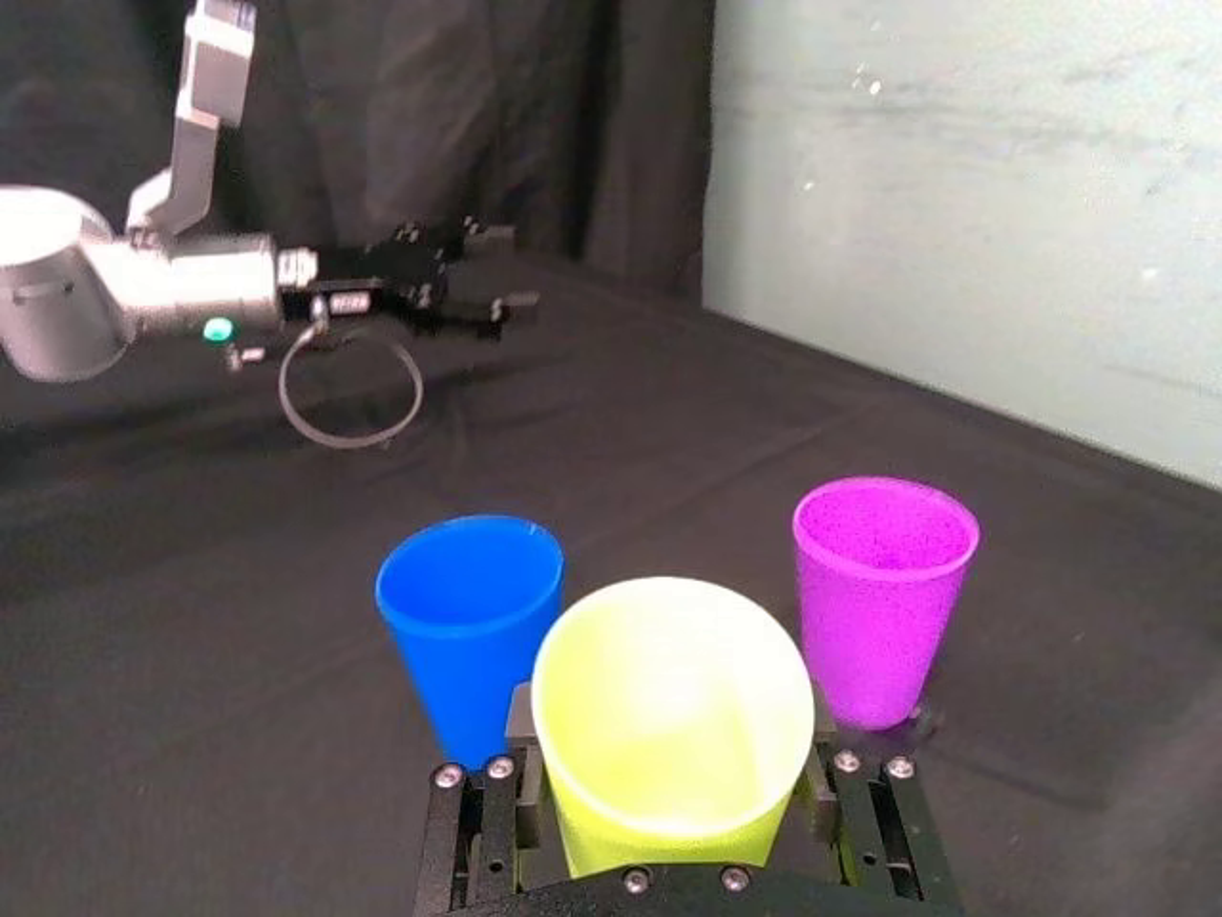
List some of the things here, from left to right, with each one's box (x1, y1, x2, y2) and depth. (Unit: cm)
blue cup: [376, 516, 563, 770]; 29.7 cm
purple cup: [792, 478, 980, 730]; 31.0 cm

